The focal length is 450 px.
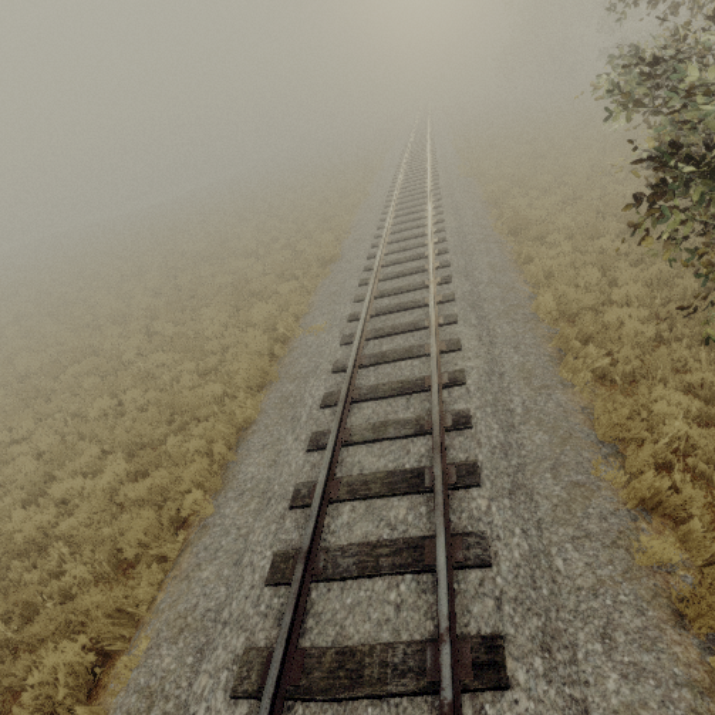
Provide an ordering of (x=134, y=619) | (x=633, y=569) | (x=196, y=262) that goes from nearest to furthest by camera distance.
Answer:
(x=633, y=569), (x=134, y=619), (x=196, y=262)

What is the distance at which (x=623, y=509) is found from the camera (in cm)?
482

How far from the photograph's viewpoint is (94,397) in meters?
12.4

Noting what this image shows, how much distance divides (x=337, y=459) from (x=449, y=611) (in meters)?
2.79

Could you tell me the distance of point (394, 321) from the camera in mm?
9925

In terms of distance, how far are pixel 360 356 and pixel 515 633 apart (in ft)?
18.7

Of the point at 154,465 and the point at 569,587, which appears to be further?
the point at 154,465

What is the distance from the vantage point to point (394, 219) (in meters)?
17.6

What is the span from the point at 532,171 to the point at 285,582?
67.0 ft

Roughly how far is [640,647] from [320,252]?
14.1 m

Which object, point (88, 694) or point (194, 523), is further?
point (194, 523)

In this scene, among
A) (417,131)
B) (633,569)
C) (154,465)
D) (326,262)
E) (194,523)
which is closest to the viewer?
(633,569)

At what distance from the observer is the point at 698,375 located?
20.3 feet

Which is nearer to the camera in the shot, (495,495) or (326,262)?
(495,495)

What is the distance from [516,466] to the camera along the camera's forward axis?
561 centimetres

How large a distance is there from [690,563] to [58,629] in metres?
7.30

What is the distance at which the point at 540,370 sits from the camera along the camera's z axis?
723 centimetres

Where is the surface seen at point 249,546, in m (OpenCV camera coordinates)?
(-1.35, 2.39, 5.80)

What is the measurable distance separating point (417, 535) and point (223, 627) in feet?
7.50

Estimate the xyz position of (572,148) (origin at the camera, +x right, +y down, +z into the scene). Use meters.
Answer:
(10.55, -10.24, 21.94)

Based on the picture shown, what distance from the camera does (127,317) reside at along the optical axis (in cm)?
1744

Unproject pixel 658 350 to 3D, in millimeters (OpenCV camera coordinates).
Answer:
(4682, -114, 6812)

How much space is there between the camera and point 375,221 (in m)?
18.2
